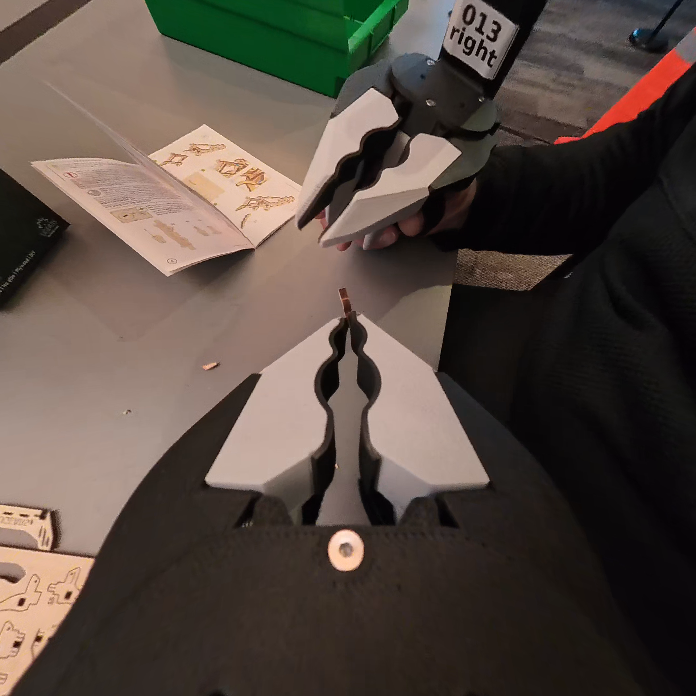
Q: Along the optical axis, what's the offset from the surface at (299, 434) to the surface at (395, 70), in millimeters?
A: 98 millimeters
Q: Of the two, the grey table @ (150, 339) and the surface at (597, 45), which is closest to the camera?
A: the grey table @ (150, 339)
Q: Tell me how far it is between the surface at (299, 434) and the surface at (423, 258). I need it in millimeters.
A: 257 millimeters
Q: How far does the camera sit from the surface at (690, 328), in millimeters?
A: 140 millimeters
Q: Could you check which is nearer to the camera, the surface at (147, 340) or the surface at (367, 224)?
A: the surface at (367, 224)
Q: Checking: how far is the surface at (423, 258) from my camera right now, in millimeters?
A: 289 millimeters
